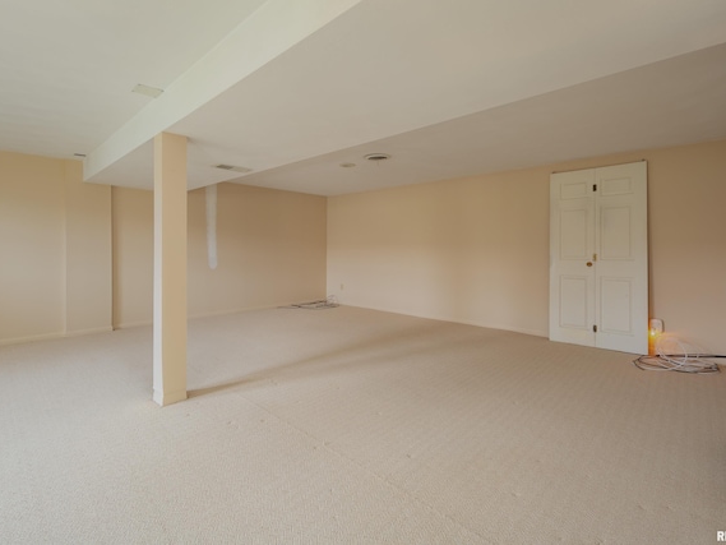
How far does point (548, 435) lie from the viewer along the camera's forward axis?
97.8 inches

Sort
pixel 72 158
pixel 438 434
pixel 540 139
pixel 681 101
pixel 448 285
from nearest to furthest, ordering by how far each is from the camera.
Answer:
pixel 438 434
pixel 681 101
pixel 540 139
pixel 72 158
pixel 448 285

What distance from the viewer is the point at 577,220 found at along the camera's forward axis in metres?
4.91

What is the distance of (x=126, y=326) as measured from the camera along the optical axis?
18.6 ft

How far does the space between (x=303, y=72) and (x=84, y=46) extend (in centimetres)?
140

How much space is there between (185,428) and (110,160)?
305 centimetres

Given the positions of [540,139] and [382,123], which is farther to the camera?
[540,139]

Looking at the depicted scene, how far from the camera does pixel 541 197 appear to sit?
17.5ft

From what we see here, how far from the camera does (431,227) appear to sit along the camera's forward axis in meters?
6.67

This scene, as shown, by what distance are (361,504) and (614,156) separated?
4914mm

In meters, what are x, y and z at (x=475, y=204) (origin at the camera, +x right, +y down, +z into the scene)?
(1.80, -1.09, 6.07)

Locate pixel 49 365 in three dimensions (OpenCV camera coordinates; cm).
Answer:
(-328, 97, 378)

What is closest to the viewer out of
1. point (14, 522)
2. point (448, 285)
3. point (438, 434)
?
point (14, 522)

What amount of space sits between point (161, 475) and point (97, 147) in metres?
4.00

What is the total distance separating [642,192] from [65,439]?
5.90m

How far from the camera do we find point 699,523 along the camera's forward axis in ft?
5.62

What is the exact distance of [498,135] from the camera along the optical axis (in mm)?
3898

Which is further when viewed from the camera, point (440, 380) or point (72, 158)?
point (72, 158)

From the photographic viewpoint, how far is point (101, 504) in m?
1.74

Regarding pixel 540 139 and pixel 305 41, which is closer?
pixel 305 41

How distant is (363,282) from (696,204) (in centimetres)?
524

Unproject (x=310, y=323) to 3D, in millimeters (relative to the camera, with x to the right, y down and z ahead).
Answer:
(-860, 833, 6066)

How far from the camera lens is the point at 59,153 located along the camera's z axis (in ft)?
15.1
